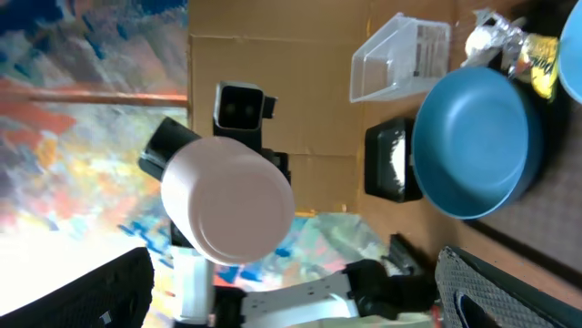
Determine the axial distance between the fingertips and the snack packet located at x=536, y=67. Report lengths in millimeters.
About 241 millimeters.
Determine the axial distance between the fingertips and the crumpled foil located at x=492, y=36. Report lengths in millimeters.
About 340 millimeters.
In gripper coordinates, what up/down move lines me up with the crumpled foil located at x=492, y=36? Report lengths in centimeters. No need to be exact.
6 centimeters up.
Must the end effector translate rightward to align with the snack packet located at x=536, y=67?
Yes.
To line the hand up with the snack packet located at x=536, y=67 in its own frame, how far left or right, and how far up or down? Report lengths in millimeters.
252 millimeters to the right and 35 millimeters up.
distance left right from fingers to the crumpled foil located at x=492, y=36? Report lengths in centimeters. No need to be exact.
26 centimeters to the right.
